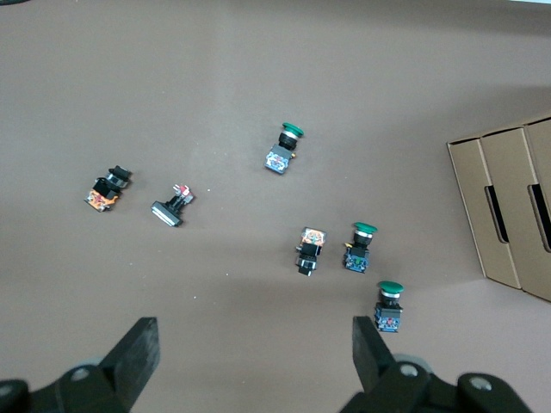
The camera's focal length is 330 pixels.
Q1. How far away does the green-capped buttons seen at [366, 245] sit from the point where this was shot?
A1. Maybe 0.543 m.

